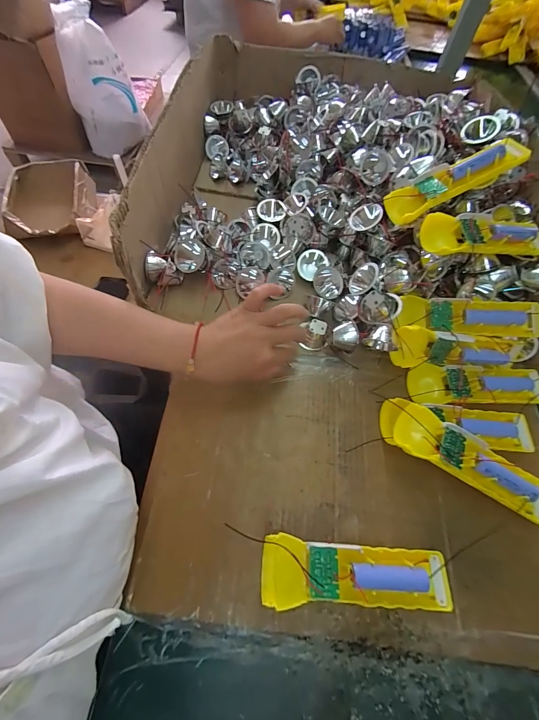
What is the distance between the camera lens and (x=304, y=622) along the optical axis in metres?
0.28

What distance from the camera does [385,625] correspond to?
0.28 meters

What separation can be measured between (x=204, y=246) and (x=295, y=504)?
31.7 centimetres

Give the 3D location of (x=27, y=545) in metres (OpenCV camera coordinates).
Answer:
(-0.131, 0.099, 0.176)

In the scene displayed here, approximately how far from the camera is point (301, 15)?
29.44 inches

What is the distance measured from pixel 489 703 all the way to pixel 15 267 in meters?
0.50

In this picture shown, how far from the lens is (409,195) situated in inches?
14.29

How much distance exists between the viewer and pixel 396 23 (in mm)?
777

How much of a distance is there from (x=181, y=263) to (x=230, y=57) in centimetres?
43.4

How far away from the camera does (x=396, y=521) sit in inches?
12.36

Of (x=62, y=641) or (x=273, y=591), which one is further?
(x=273, y=591)

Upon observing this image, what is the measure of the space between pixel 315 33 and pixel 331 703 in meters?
1.20

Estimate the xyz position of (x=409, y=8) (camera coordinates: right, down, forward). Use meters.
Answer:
(0.429, -1.077, 0.872)

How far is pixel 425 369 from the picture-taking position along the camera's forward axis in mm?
365

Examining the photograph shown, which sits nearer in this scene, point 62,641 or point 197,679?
point 62,641

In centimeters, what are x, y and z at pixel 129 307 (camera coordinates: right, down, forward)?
(-14.0, -5.4, 30.7)

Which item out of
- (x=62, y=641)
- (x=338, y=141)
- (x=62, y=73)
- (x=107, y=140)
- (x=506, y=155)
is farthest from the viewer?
(x=107, y=140)

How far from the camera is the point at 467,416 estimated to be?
1.093ft

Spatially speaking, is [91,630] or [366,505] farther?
[366,505]

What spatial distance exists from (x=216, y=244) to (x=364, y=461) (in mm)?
313

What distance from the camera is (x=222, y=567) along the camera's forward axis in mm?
300

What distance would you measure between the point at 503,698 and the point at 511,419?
8.86 inches

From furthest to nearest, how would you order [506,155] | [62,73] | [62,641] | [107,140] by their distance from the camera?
1. [107,140]
2. [62,73]
3. [506,155]
4. [62,641]
